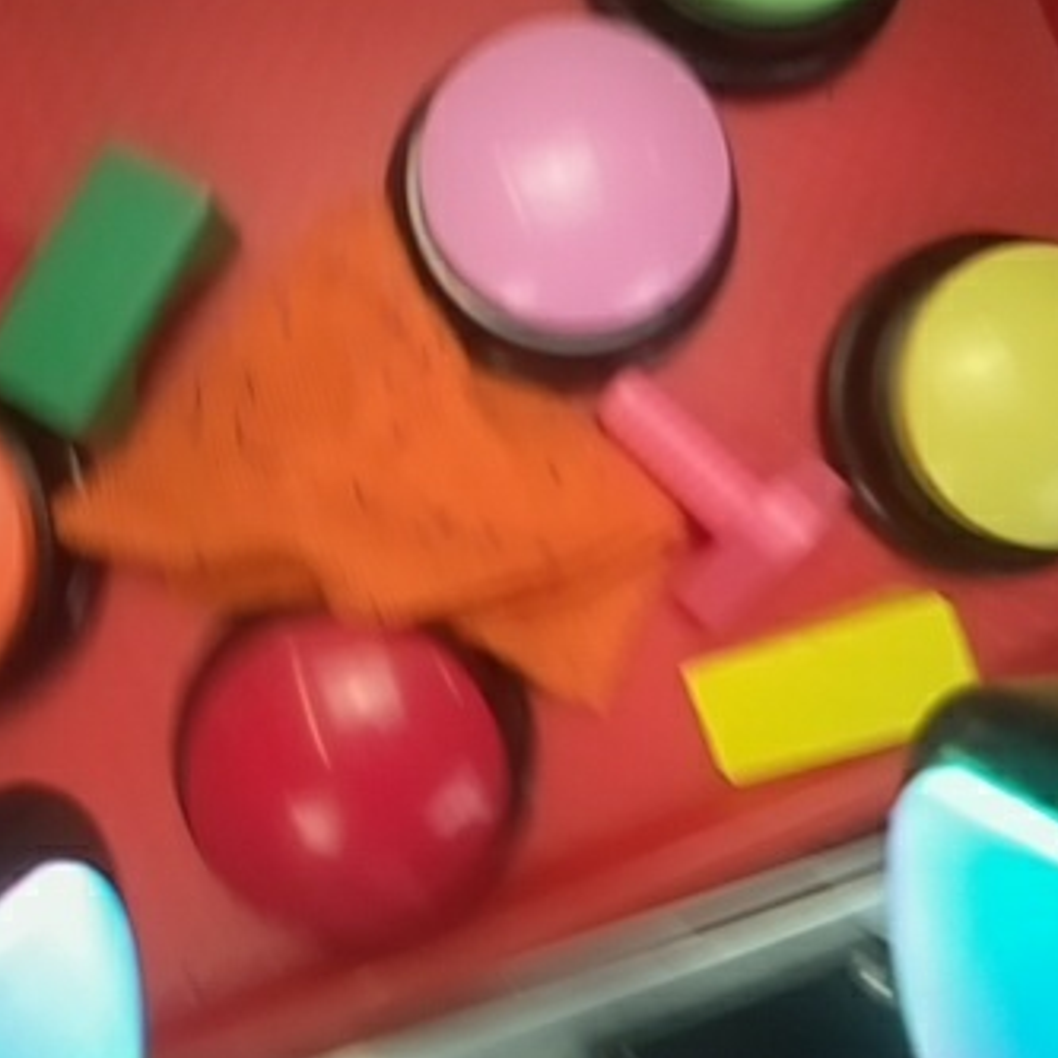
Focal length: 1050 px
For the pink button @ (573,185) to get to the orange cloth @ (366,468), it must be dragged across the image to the left.
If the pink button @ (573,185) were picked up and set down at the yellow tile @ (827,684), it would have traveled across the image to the right.
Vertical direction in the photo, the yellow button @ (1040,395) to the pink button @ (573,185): up.
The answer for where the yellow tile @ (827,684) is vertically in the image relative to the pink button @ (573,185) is down.
